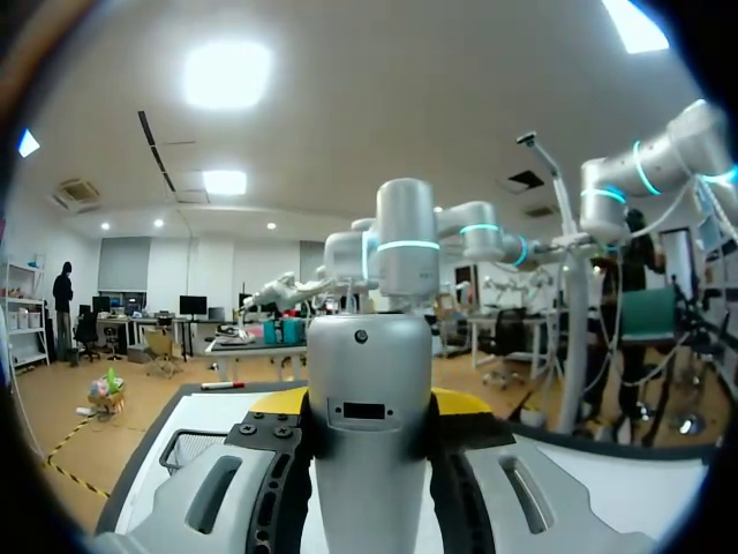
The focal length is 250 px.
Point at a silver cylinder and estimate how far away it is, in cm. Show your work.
Pixel: (408, 248)
Edges: (379, 237), (436, 237)
Size in pixels = 436 − 379 = 57 px
True size ≈ 8.7 cm
Depth = focal length × true size ÷ size in pixels = 250 × 8.7 ÷ 57 = 38.2 cm
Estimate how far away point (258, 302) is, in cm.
156.8
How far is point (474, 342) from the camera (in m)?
3.314
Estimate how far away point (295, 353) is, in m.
1.446
